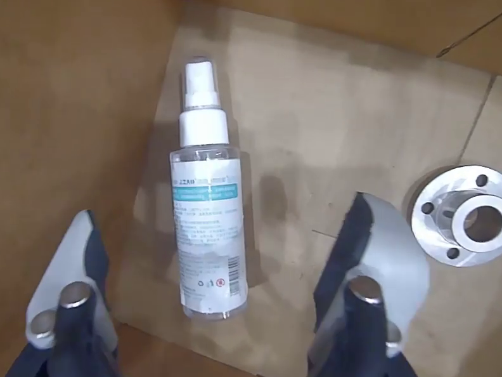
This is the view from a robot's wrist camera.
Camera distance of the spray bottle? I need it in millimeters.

about 152mm

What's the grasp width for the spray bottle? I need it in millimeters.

about 36mm

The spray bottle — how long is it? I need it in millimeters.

about 137mm

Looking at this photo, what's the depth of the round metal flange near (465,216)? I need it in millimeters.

about 148mm

